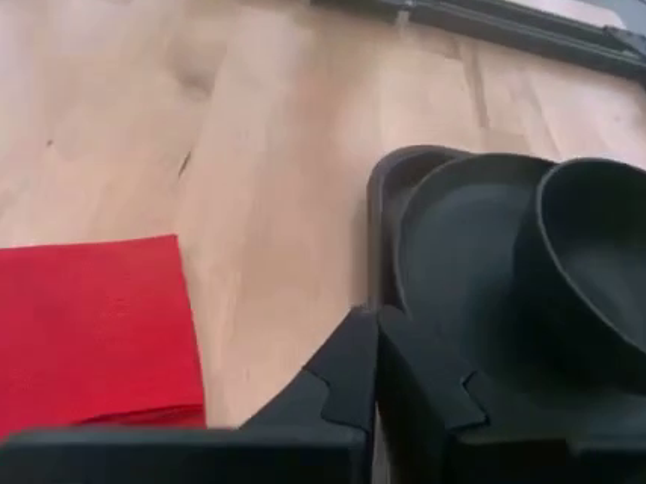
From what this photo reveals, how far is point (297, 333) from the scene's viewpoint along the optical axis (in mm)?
279

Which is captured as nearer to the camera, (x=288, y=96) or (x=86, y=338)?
(x=86, y=338)

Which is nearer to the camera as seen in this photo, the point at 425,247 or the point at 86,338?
the point at 86,338

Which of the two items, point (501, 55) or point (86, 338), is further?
point (501, 55)

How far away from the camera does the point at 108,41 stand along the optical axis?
1.326 ft

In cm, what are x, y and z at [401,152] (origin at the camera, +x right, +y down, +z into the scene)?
(5.9, -6.7, 37.1)

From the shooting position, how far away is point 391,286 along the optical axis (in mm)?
291

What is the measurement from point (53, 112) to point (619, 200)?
39.3 centimetres

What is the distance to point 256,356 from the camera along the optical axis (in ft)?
0.87

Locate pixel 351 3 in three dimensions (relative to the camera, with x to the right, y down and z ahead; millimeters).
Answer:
(32, -260, 541)

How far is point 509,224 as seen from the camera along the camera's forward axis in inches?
14.32

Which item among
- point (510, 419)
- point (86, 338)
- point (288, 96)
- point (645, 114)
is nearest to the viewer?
point (510, 419)

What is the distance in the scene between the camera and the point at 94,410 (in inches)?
8.76

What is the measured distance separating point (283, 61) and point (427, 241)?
8.88 inches

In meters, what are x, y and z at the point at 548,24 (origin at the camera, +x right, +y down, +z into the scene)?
(0.274, -0.263, 0.599)

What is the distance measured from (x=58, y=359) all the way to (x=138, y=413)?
0.157 ft

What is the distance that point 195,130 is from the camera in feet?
1.19

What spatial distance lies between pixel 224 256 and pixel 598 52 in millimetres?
531

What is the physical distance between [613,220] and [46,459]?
37.6 cm

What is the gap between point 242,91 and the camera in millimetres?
405

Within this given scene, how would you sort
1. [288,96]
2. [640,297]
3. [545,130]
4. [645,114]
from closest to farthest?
[640,297]
[288,96]
[545,130]
[645,114]

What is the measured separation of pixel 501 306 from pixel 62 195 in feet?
0.93

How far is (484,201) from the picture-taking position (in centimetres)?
36.5
